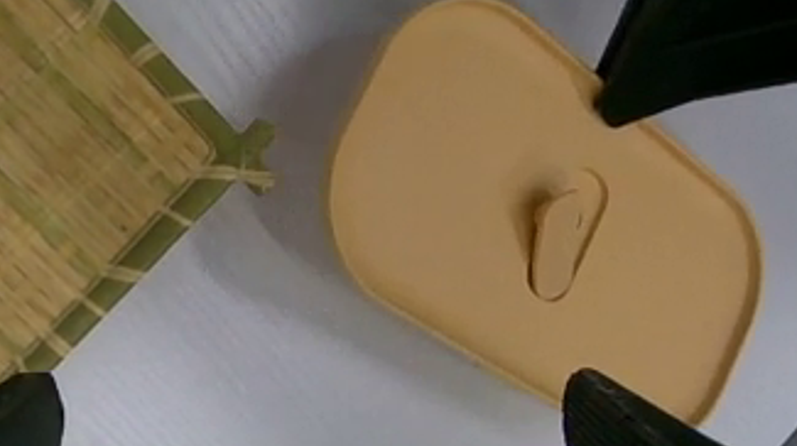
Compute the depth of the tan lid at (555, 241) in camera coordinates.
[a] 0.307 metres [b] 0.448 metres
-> a
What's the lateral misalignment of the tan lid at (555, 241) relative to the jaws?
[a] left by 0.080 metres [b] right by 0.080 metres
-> b
